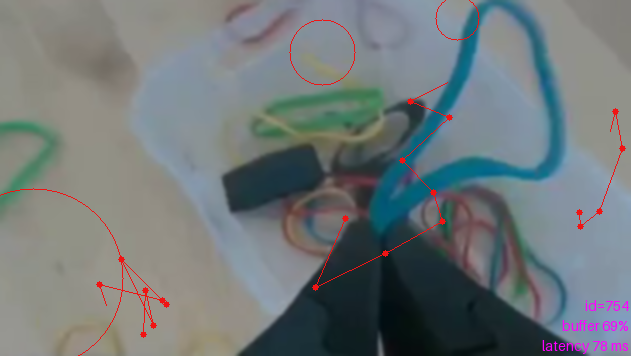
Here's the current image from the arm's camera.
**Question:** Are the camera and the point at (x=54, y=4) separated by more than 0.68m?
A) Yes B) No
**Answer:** B

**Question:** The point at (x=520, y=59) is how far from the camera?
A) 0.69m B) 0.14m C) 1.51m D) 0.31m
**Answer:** D

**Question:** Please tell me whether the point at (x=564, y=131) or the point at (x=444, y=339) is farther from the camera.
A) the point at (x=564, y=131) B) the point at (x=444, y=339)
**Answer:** A

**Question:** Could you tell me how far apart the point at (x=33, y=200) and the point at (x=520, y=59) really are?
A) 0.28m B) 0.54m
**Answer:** A

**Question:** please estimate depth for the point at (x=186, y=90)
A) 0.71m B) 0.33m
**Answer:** B

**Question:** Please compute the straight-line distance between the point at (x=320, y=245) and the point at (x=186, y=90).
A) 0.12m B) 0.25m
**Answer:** A

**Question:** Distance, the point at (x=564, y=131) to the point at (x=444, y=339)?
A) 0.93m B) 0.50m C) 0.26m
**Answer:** C

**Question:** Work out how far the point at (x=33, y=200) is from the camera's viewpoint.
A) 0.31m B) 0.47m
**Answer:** A

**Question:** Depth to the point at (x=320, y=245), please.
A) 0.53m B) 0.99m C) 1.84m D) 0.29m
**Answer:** D

